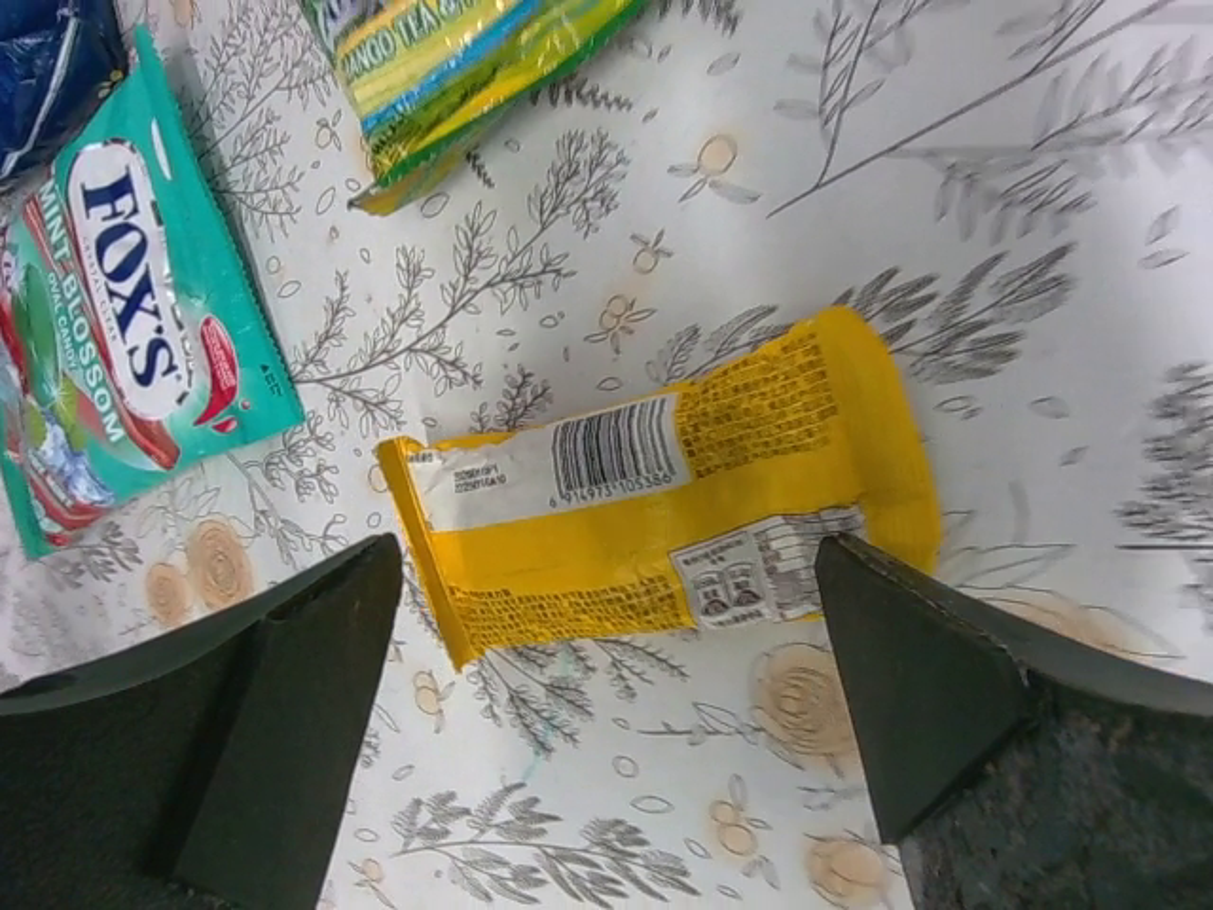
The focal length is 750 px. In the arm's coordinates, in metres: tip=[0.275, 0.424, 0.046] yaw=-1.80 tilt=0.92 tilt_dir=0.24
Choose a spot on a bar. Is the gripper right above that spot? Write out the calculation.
Bar: pixel (664, 503)
Spot straight below the gripper: (640, 545)
Error right in the picture ≈ 0.005 m
Error up in the picture ≈ 0.009 m
Picture right, in the arm's axes = (cos(yaw), sin(yaw)) = (cos(-1.80), sin(-1.80)) = (-0.227, -0.974)
Picture up, in the arm's axes = (-sin(yaw), cos(yaw)) = (0.974, -0.227)
Move = error right * picture right + error up * picture up = 0.005 * (-0.227, -0.974) + 0.009 * (0.974, -0.227) = (0.008, -0.007) m
New position = tip + move = (0.275, 0.424) + (0.008, -0.007) = (0.283, 0.417) m
Length of the move = sqrt(0.008^2 + (-0.007)^2) = 0.011 m
Lined up (within 0.02 m)? 0.011 < 0.02, so yes
